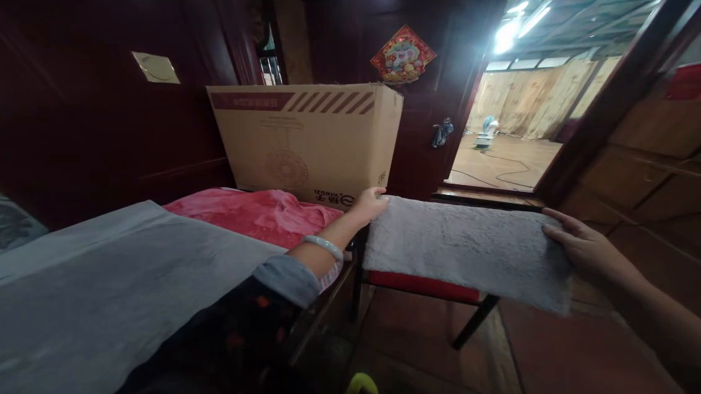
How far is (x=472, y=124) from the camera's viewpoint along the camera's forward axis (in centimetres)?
549.7

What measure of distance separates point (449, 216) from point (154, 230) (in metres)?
0.75

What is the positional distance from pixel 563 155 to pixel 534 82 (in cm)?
422.8

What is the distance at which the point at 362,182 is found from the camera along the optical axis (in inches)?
24.57

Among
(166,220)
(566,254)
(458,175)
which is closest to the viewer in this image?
(566,254)

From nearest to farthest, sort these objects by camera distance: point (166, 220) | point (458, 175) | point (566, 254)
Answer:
point (566, 254)
point (166, 220)
point (458, 175)

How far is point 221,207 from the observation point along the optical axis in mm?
680

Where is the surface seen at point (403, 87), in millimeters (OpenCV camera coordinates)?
(395, -1069, 1419)

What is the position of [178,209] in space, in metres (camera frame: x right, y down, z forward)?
(-0.593, 0.055, 0.700)

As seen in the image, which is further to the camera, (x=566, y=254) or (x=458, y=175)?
(x=458, y=175)

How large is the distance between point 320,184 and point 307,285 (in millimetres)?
484

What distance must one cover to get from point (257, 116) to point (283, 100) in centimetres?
12.1

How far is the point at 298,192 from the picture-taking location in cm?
74.7

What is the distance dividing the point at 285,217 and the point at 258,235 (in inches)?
3.96

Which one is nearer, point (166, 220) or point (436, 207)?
point (436, 207)

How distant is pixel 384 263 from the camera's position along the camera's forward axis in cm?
38.3

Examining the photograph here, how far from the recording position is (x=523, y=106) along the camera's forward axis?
4.84 metres

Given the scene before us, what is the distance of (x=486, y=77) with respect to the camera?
4.47 m

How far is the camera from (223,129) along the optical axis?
2.304 ft

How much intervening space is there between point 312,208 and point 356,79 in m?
1.48

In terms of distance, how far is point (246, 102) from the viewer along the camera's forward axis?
0.60 metres

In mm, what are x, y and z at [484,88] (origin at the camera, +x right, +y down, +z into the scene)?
(3276, -3497, 4634)
